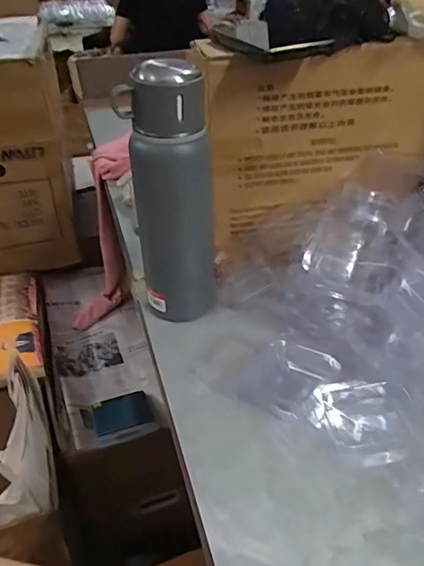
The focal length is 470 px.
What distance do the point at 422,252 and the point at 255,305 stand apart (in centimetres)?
18.4

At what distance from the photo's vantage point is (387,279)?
19.48 inches

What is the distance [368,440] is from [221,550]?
0.533ft

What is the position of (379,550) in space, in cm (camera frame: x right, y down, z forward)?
(12.4, 19.8, 35.1)

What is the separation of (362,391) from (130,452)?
2.040 feet

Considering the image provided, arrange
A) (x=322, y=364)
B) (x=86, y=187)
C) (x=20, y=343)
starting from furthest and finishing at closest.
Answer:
(x=86, y=187), (x=20, y=343), (x=322, y=364)

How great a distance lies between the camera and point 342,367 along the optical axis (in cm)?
48.4

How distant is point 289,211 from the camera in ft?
1.992

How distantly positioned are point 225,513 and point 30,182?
2.897 feet

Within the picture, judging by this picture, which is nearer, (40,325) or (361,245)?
(361,245)

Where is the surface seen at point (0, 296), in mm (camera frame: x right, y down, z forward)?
(-477, 30, 1066)

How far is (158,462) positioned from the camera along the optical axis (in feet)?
3.121

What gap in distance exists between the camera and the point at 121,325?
1103 millimetres

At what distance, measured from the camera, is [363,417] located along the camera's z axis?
44.1 centimetres

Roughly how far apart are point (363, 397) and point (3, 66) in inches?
34.34

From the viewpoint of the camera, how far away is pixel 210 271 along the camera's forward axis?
61.4 centimetres

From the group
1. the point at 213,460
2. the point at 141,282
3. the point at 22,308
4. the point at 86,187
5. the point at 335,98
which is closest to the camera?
the point at 213,460

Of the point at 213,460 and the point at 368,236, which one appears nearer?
the point at 213,460

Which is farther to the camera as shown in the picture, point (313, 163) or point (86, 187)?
point (86, 187)

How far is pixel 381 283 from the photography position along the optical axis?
0.496 metres

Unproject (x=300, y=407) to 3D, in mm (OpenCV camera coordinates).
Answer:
(85, 119, 449)

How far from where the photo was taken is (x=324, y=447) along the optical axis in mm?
418

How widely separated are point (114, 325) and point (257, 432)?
0.721 meters
